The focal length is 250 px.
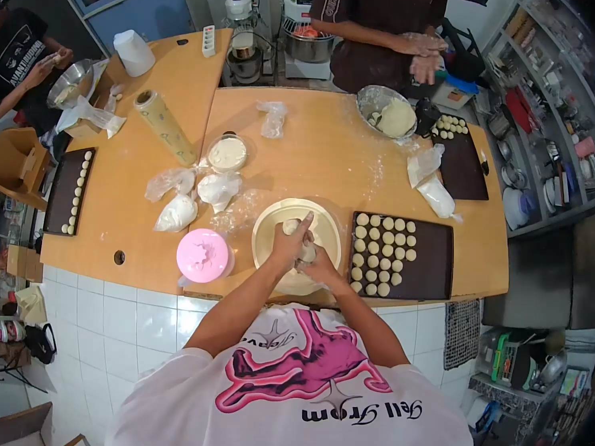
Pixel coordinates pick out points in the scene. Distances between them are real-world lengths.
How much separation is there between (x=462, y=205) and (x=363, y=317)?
1.889 feet

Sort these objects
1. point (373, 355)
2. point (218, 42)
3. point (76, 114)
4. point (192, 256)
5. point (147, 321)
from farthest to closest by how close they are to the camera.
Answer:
point (147, 321) > point (218, 42) > point (76, 114) > point (192, 256) > point (373, 355)

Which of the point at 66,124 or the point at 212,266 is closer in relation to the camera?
the point at 212,266

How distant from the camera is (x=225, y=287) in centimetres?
61.5

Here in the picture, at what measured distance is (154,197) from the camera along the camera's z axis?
2.124 ft

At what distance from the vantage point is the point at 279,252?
1.503 feet

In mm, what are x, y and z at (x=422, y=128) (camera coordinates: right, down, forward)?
(460, -334, 755)

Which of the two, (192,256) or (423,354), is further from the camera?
(423,354)

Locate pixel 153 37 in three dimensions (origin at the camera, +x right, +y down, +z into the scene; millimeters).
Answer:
(-1029, -1420, 1208)

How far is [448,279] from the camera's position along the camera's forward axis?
26.70 inches

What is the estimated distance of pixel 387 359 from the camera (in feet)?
1.218

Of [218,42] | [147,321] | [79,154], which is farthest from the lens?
[147,321]

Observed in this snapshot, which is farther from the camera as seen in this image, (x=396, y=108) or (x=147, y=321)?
(x=147, y=321)

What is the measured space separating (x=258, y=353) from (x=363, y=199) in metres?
0.542

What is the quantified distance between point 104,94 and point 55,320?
65.96 inches

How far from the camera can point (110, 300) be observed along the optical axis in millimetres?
1204

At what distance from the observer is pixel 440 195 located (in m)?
0.683

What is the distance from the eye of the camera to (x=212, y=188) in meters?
0.595

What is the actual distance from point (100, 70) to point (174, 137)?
0.668 metres

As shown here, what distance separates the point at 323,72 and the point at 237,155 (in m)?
1.233

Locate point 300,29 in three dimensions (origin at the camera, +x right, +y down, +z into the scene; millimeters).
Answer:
(67, -1202, 1176)

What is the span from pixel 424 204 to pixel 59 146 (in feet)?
4.855

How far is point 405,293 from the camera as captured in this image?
65.0 centimetres
